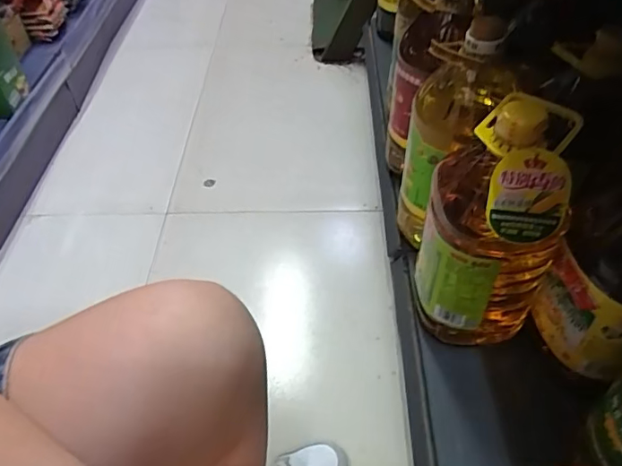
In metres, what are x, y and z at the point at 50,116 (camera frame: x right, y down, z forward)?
(-0.693, -0.311, 1.388)

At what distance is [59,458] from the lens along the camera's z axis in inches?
10.98

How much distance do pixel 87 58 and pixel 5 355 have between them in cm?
146.5

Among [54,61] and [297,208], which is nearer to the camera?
[297,208]

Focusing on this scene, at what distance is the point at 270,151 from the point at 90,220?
46.5cm

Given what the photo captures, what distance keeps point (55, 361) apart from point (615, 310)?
540mm

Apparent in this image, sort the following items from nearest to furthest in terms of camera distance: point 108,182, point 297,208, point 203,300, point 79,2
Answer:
point 203,300
point 297,208
point 108,182
point 79,2

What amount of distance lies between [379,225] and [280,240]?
8.79 inches

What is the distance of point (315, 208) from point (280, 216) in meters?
0.081

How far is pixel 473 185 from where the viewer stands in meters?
0.580

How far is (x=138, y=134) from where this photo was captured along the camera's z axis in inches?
55.54

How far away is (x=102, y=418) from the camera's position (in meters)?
0.312

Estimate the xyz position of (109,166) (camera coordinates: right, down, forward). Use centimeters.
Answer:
(-51.0, -16.9, 132.0)

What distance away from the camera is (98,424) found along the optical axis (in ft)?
1.020

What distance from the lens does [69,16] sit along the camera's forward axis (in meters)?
1.503

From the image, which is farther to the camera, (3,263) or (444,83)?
(3,263)

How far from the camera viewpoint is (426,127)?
2.313 ft

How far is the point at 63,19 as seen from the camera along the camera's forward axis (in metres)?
1.496

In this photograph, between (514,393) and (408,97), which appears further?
(408,97)

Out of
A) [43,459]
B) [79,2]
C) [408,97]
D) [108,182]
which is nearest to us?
[43,459]

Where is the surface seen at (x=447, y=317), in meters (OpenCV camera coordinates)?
(0.179, 0.111, 0.683)

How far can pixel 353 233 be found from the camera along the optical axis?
1.122 m

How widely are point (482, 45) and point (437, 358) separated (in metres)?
0.422
